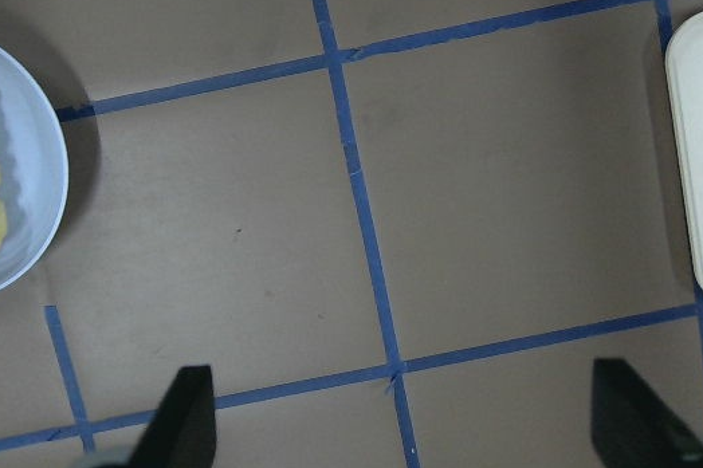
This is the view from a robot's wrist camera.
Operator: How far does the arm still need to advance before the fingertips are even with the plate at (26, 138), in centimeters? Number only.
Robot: 30.0
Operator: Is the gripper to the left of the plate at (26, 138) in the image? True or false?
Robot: False.
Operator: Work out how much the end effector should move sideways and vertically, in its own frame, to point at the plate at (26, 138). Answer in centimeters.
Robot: left by 25.3, up by 4.0
